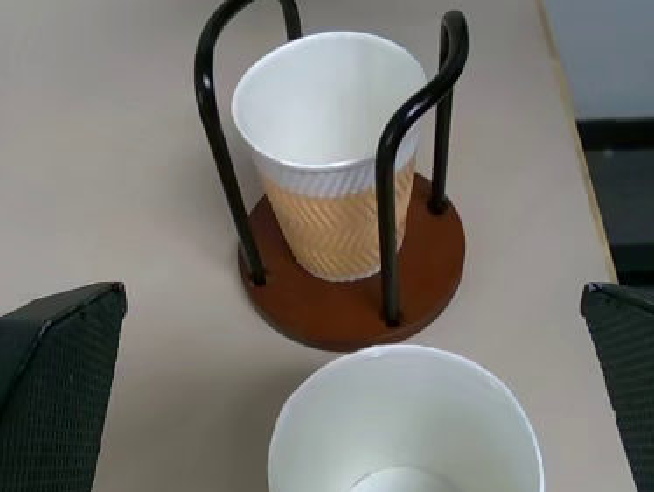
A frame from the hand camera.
Prompt: How far away from the viewer does the surface at (366, 489) sit?
Response: Approx. 26.9 centimeters

Prompt: checking depth order, the surface at (495, 167) or the surface at (13, 324) nearer the camera?
Response: The surface at (13, 324)

Prompt: Tell me how far into the scene the surface at (439, 272) sits, measured from the camera.
Response: Approx. 31.0 centimeters

